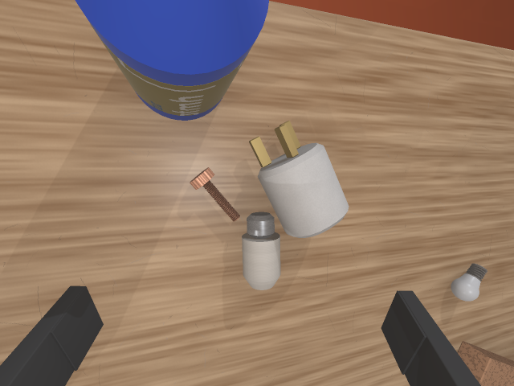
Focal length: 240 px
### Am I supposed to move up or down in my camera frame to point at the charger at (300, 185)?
up

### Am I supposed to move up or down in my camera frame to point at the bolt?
up

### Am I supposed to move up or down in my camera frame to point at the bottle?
up

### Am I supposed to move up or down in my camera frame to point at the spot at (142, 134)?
up

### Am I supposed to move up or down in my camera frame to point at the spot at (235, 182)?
up

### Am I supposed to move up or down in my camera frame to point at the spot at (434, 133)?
up

